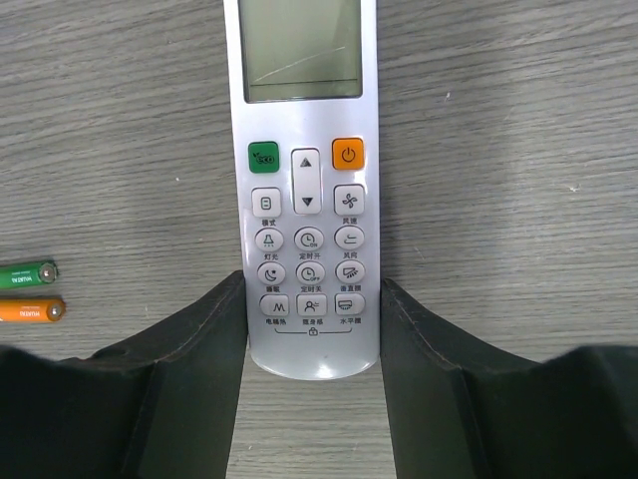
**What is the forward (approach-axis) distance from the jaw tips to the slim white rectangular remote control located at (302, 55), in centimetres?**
3cm

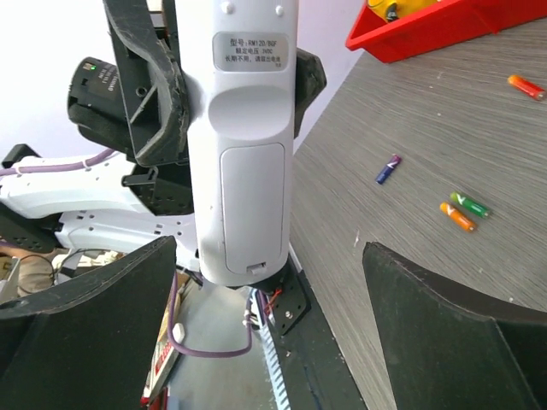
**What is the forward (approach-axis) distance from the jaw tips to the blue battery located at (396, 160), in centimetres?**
24cm

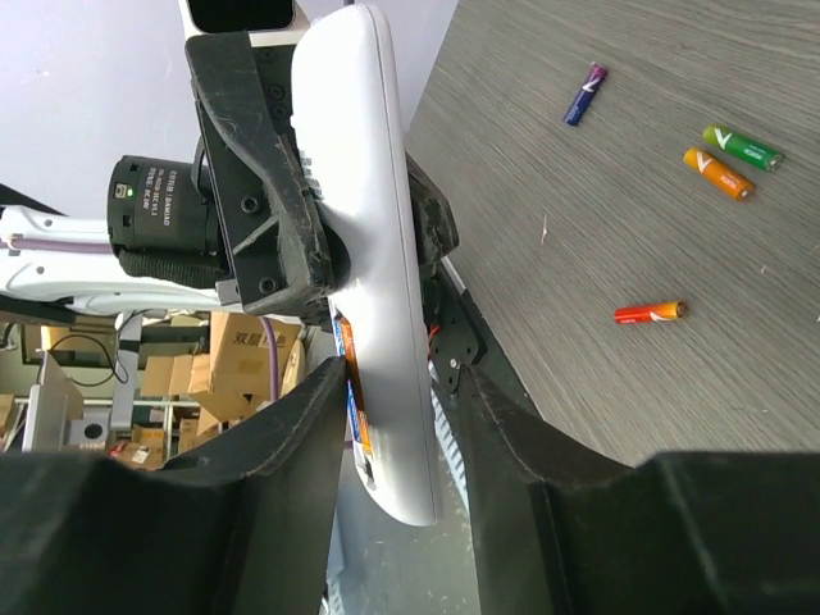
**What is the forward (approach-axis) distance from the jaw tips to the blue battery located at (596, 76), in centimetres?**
27cm

